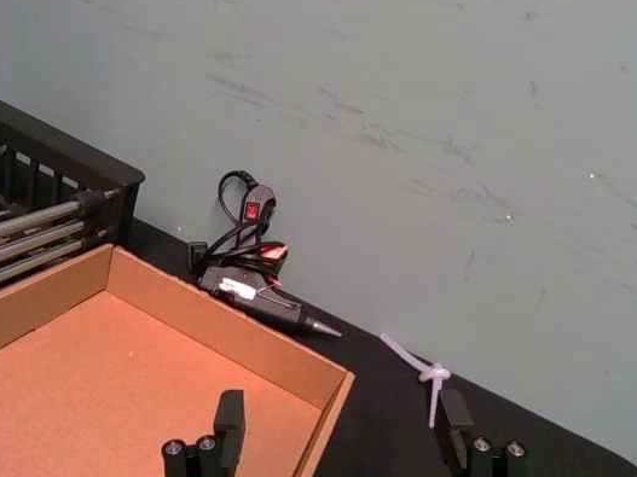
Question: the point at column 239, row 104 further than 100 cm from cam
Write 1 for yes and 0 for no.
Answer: 0

